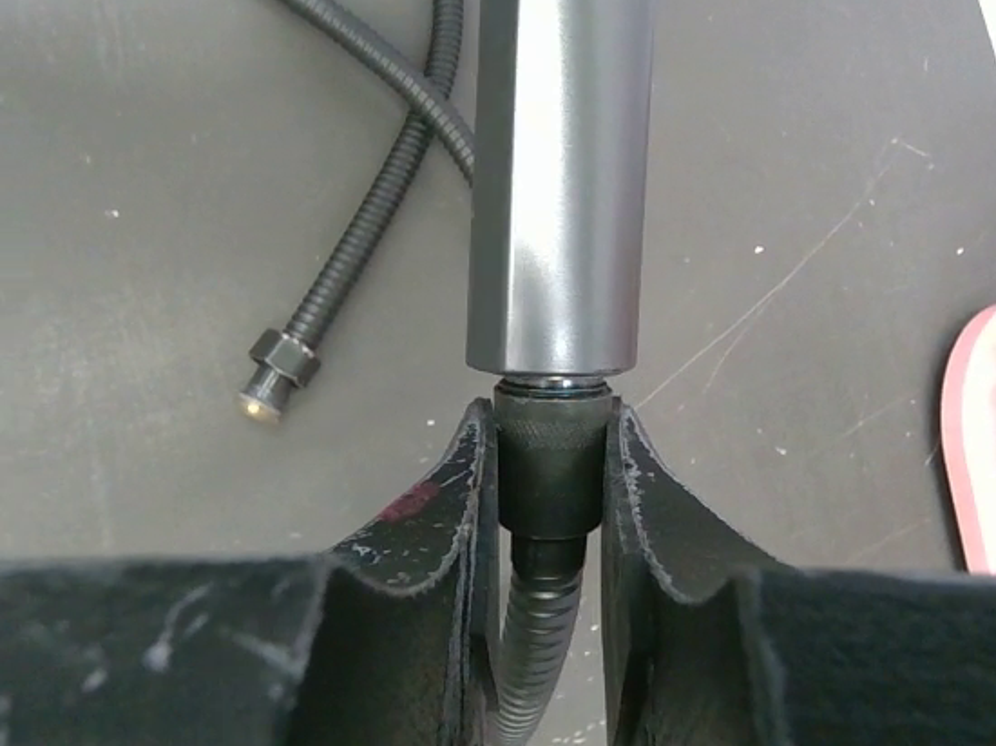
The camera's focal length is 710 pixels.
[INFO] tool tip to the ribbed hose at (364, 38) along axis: 20.5 cm
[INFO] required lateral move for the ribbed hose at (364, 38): Left
